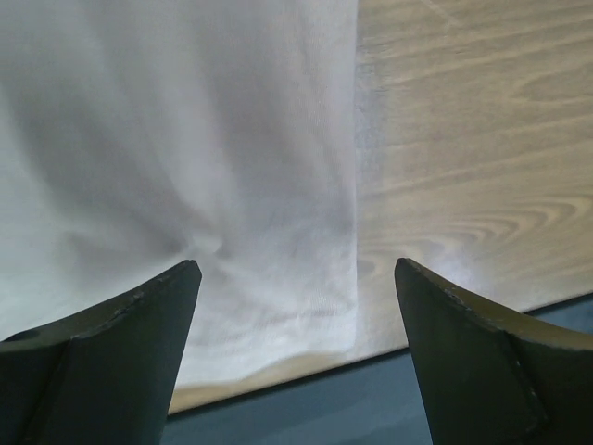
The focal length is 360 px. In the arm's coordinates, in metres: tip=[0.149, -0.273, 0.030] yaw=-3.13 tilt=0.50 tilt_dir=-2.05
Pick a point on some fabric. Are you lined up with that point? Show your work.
Fabric: pixel (173, 130)
Spot straight below the gripper: (282, 240)
Gap right in the picture ~ -0.041 m
Gap up in the picture ~ 0.053 m
Picture right, in the arm's axes = (cos(yaw), sin(yaw)) = (cos(-3.13), sin(-3.13)) = (-1.000, -0.012)
Picture up, in the arm's axes = (-sin(yaw), cos(yaw)) = (0.012, -1.000)
Move = gap right * picture right + gap up * picture up = -0.041 * (-1.000, -0.012) + 0.053 * (0.012, -1.000) = (0.042, -0.053) m
New position = tip + move = (0.149, -0.273) + (0.042, -0.053) = (0.191, -0.326) m
Length of the move = sqrt(0.042**2 + (-0.053)**2) = 0.068 m
Lined up (within 0.02 m)? 0.068 >= 0.02, so no
